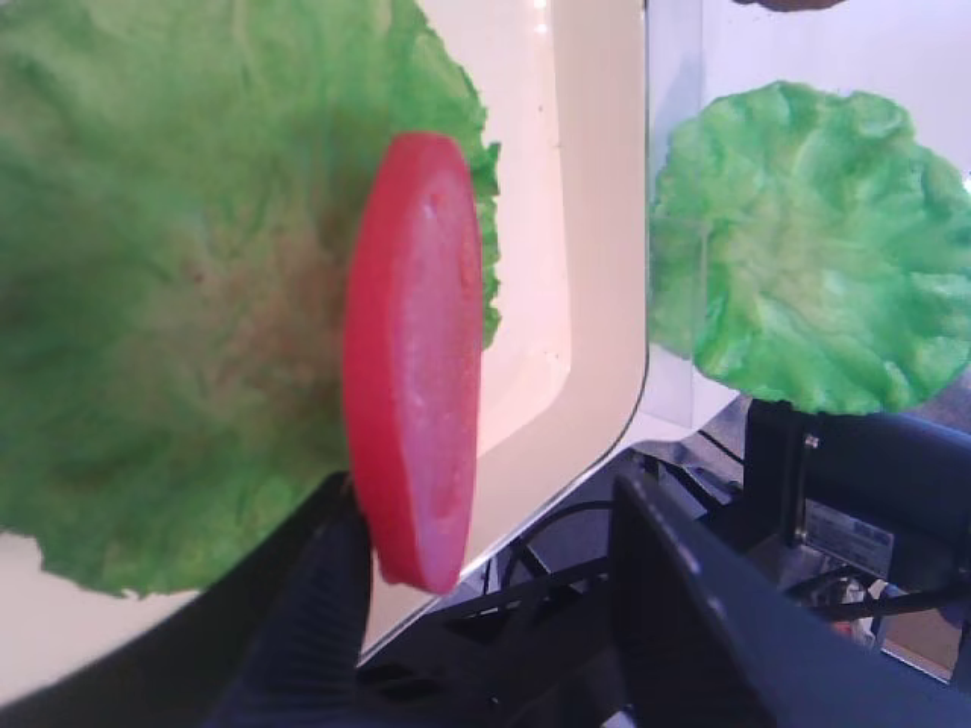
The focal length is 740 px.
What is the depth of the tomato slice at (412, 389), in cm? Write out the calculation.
Real size ~ 7.0 cm
Opposite edges: (412, 132), (412, 587)
Apparent size = 587 - 132 = 455 px
Depth = focal length * real size / apparent size = 740 * 7.0 / 455 = 11.4 cm
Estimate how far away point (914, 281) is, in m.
0.238
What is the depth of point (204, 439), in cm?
13.9
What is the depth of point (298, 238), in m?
0.142
